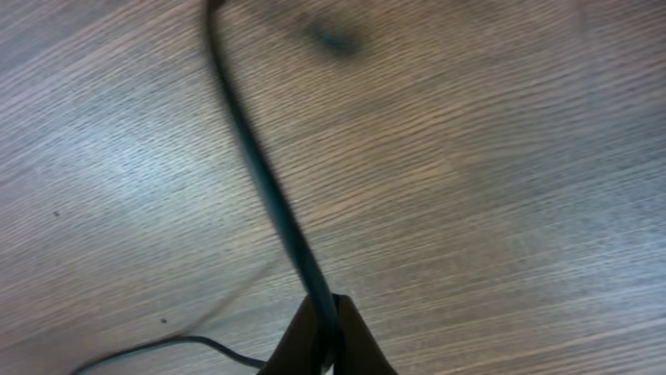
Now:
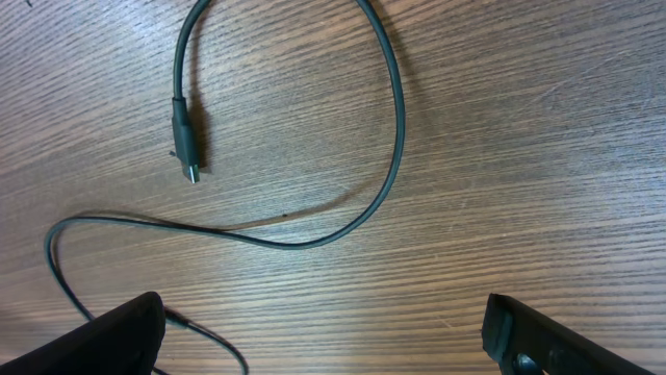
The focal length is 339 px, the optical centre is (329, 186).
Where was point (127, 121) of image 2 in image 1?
[125, 296]
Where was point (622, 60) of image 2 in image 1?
[504, 232]
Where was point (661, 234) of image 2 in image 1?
[583, 357]
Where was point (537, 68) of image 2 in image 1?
[448, 239]
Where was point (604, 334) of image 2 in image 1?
out of view
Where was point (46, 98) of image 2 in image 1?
[54, 281]
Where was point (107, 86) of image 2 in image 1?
[111, 269]
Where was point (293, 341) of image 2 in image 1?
out of view
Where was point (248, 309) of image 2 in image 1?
out of view
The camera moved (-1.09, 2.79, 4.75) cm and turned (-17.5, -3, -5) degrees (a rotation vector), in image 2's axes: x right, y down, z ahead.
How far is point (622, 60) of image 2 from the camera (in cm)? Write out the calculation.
Match in image 1: (504, 232)
Lens distortion: small
With the camera's turn undone = (504, 232) rotated by (17.5, 3, 5) degrees = (527, 144)
Disparity in x = 527 - 622 = -95 px
Pixels from centre = 527 - 329 = 198 px
Depth = (focal length * move right - pixels from centre * move ahead) / disparity = (339 * (-1.09) - 198 * 4.75) / (-95) = (-369.51 - 940.5) / (-95) = -1310.01 / (-95) = 13.8 cm
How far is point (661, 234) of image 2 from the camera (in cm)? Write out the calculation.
Match in image 1: (583, 357)
Lens distortion: small
With the camera's turn undone = (583, 357) rotated by (17.5, 3, 5) degrees = (572, 265)
Disparity in x = 572 - 661 = -89 px
Pixels from centre = 572 - 329 = 243 px
Depth = (focal length * move right - pixels from centre * move ahead) / disparity = (339 * (-1.09) - 243 * 4.75) / (-89) = (-369.51 - 1154.25) / (-89) = -1523.76 / (-89) = 17.1 cm
